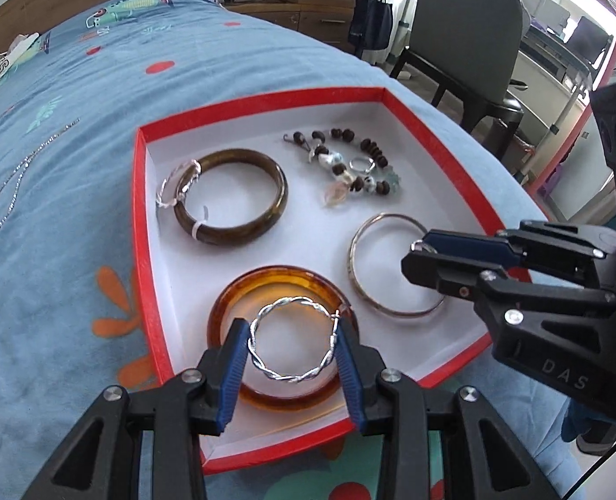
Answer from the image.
Work out how far the point at (x=63, y=237) is from the red box near (x=144, y=240). A rough figure will do. Answer in a sentence. They're about 9 cm apart.
Depth order question: does the red box near (x=144, y=240) come after the point at (x=344, y=79) going away from the camera? (yes/no) no
In this picture, how far from the camera is the point at (x=460, y=182)? A rough figure will do. Answer in a sentence. I'd say 17 cm.
So how far away from us is the point at (x=402, y=387) in this picture? A rough figure will do. Answer in a sentence. The point at (x=402, y=387) sits about 7 cm away.
how much deeper in the frame is the point at (x=232, y=91) than the point at (x=98, y=313)
A rough figure will do. Answer in a sentence. My estimate is 12 cm.
How much distance separates the camera from the point at (x=247, y=336)? A rough figure will do. Tell me briefly. Around 11 cm.
In this picture, how far from the camera is the point at (x=63, y=237)? A rough figure will do. Answer in a sentence. I'd estimate 13 cm.
